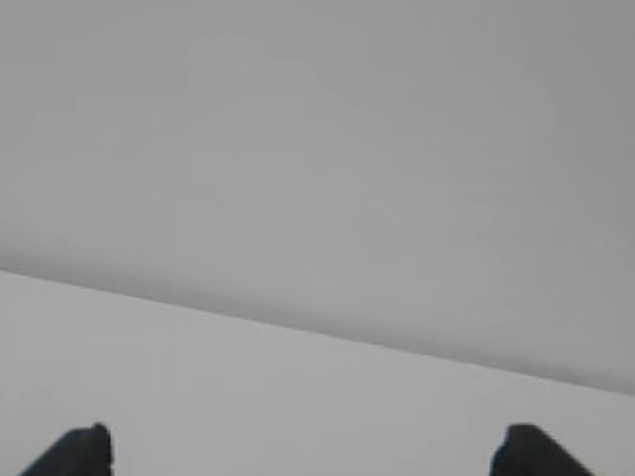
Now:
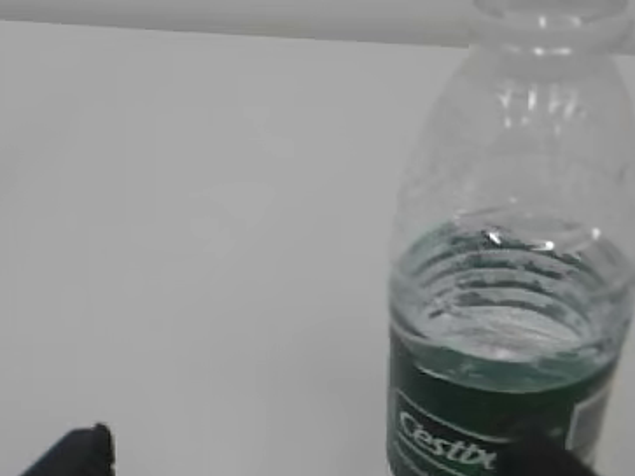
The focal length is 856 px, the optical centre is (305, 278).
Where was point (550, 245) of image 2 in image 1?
out of view
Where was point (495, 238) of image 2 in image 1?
out of view
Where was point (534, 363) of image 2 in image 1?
out of view
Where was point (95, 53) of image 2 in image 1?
out of view
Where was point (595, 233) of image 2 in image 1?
out of view
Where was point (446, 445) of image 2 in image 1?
out of view
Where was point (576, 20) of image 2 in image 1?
out of view
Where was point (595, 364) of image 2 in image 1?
out of view
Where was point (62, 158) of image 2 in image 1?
out of view
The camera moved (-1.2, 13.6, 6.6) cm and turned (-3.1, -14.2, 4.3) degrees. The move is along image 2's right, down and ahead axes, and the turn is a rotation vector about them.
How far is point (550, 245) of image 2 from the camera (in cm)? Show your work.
Same point in image 1: out of view, so can't triangulate
Depth ≈ 18.7 cm
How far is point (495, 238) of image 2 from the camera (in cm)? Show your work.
Same point in image 1: out of view, so can't triangulate
Depth ≈ 18.7 cm
